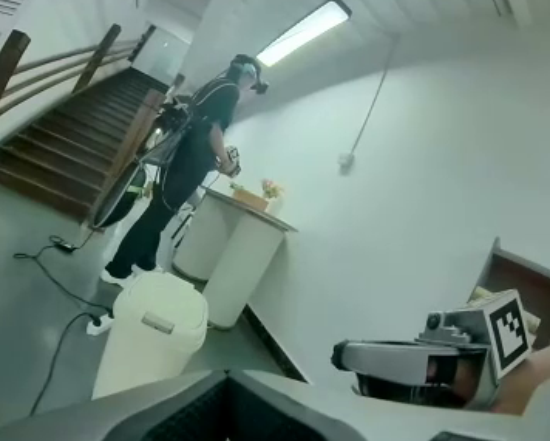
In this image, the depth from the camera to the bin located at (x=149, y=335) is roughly 38 cm.
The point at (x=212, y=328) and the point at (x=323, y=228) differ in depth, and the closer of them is the point at (x=212, y=328).
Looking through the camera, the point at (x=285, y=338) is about 136 cm away.
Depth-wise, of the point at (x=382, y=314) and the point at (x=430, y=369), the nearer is the point at (x=430, y=369).
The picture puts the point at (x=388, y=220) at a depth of 122 cm.
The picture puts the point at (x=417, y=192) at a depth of 115 cm.
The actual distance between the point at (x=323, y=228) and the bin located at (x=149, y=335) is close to 131 cm.
